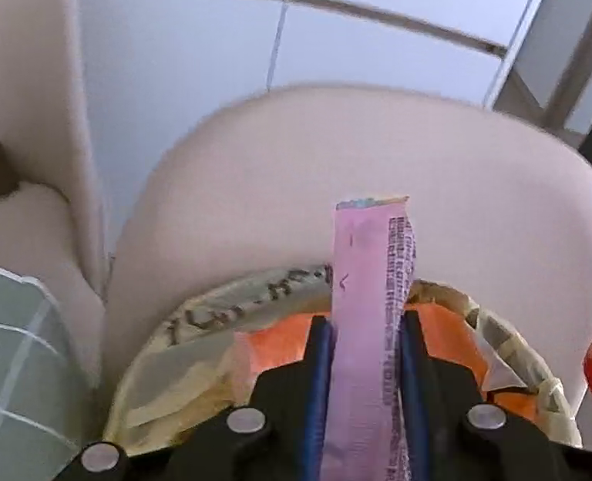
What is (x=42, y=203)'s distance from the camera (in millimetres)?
757

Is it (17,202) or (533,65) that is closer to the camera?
(17,202)

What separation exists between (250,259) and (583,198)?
0.238m

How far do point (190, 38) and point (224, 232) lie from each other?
0.673 m

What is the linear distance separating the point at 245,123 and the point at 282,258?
0.081m

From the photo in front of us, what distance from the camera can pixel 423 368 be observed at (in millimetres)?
91

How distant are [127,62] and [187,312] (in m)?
0.750

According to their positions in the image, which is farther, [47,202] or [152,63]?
[152,63]

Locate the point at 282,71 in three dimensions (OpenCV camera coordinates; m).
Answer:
(-0.030, -0.313, 0.843)

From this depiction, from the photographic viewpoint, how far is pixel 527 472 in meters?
0.058

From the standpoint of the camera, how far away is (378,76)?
838mm

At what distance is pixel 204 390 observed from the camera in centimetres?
21.6

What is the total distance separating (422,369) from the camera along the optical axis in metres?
0.091

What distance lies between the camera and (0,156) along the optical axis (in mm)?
743

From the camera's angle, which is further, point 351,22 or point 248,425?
point 351,22

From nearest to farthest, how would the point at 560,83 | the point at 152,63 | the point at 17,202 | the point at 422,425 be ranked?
the point at 422,425
the point at 17,202
the point at 152,63
the point at 560,83

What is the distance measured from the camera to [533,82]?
2.499 metres

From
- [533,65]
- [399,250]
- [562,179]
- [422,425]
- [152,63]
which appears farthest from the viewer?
[533,65]

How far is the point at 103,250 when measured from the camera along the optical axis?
0.737m

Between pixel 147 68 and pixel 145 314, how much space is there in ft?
2.383

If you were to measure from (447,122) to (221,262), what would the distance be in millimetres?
162

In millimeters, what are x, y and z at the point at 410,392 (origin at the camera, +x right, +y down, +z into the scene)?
(21, 30, 86)

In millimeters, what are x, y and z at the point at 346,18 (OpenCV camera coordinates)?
(80, -389, 763)
